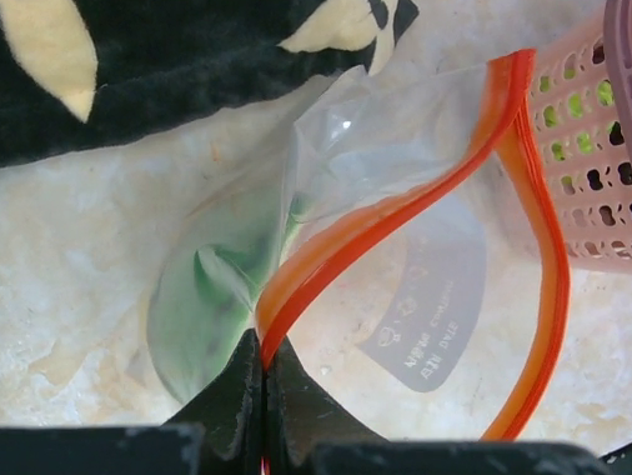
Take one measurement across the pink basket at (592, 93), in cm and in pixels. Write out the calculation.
Physical size ≈ 14.8 cm
Edge pixels: (594, 15), (594, 269)
Apparent size = 269 - 15 = 254 px
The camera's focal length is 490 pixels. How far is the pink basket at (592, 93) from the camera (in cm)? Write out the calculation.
Depth = focal length · physical size / apparent size = 490 · 14.8 / 254 = 28.6 cm
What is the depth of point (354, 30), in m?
0.30
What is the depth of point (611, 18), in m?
0.23
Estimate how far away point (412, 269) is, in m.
0.39
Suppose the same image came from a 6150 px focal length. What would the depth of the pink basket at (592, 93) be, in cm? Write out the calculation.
Depth = focal length · physical size / apparent size = 6150 · 14.8 / 254 = 358.3 cm
